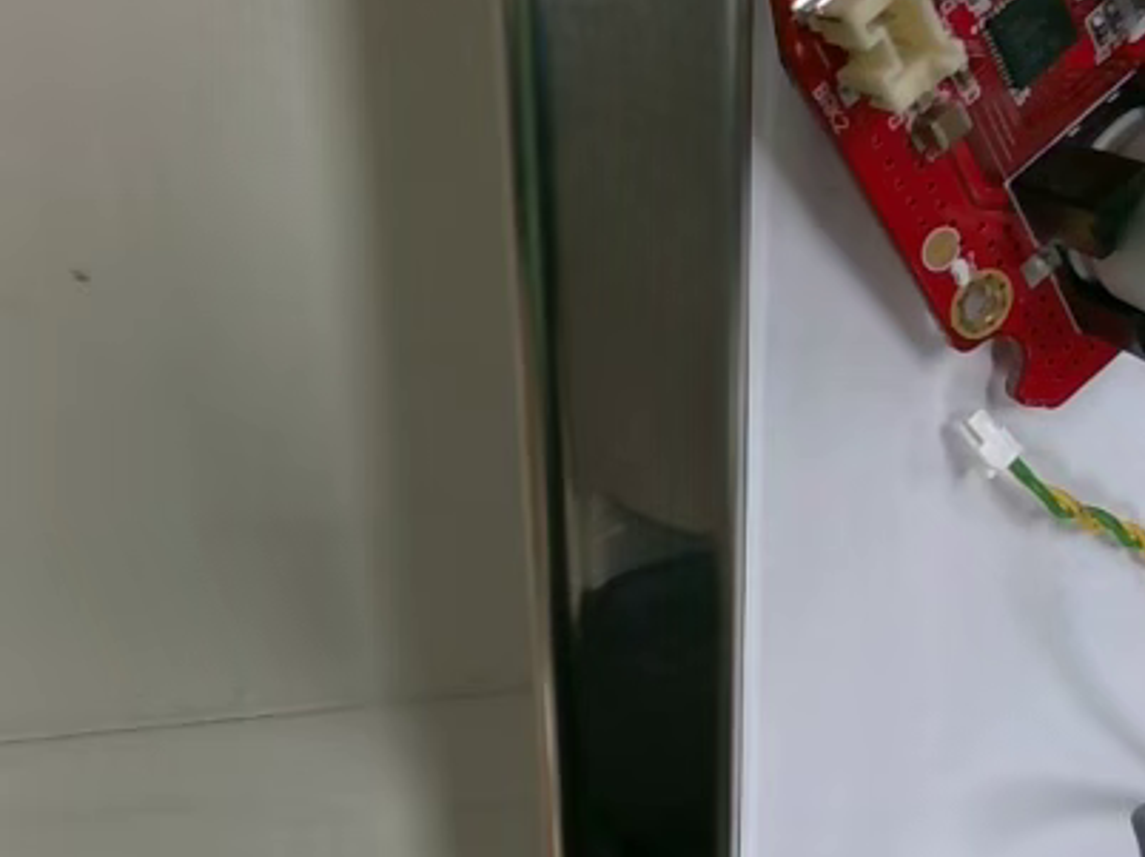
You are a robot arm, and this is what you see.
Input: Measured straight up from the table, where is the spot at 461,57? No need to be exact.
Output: Its height is 0 mm.
